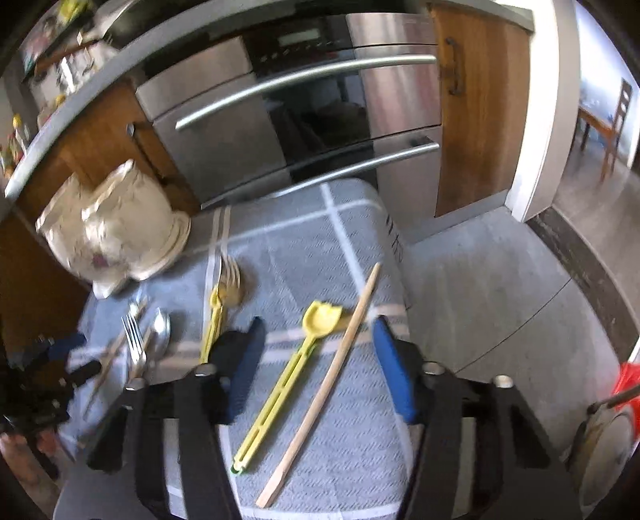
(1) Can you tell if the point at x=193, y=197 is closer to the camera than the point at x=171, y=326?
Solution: no
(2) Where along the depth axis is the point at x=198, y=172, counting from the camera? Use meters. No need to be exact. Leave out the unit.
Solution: 0.42
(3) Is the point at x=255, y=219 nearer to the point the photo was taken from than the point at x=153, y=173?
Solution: yes
